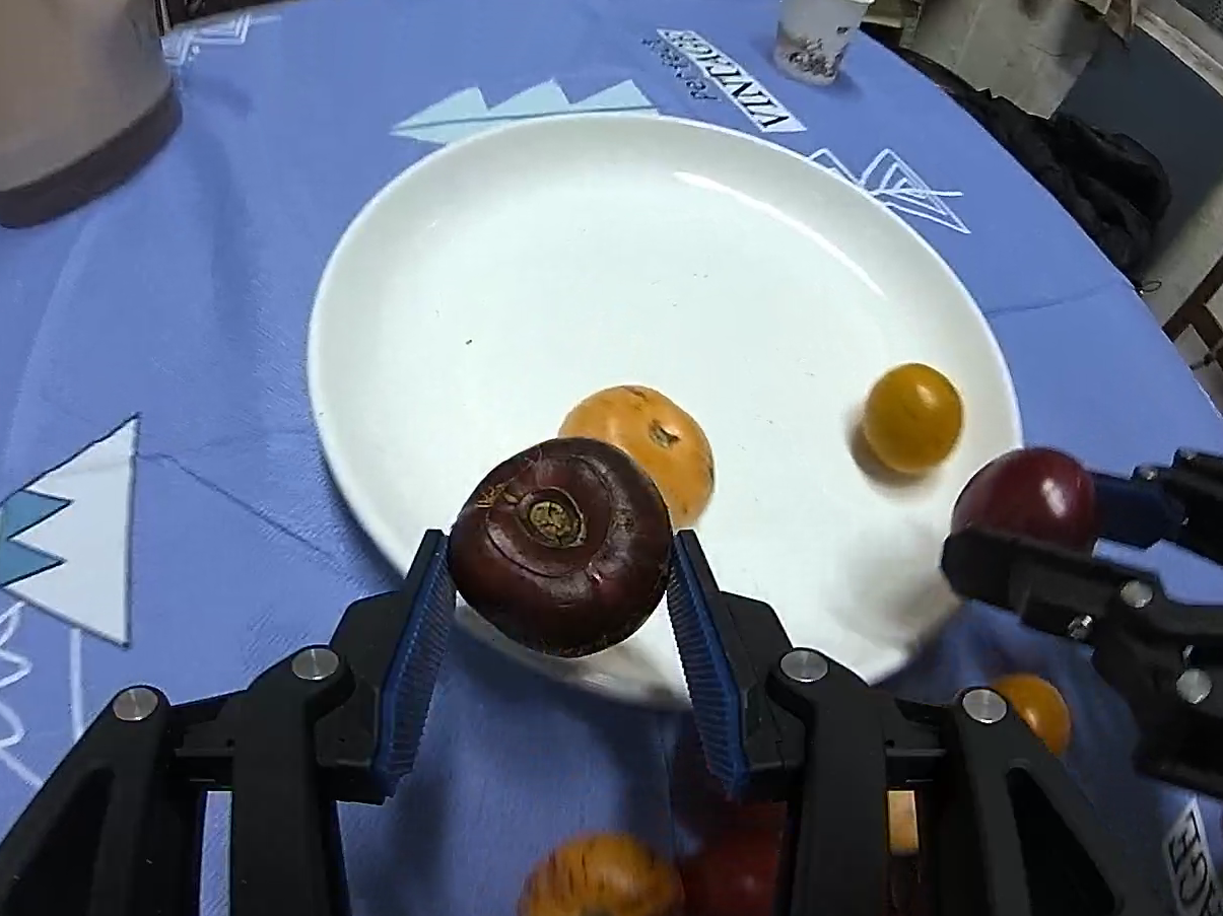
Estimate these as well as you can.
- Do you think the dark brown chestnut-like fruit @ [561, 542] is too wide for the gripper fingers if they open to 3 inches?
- no
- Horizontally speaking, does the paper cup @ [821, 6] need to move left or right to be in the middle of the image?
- left
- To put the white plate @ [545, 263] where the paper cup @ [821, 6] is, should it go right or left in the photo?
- right
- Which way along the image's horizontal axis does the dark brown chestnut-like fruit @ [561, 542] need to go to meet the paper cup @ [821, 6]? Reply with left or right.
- right
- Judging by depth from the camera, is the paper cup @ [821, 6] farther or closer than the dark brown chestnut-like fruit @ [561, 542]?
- farther
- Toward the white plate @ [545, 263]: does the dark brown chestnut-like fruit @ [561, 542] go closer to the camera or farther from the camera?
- farther
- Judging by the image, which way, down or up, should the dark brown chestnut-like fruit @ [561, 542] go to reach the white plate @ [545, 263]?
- up
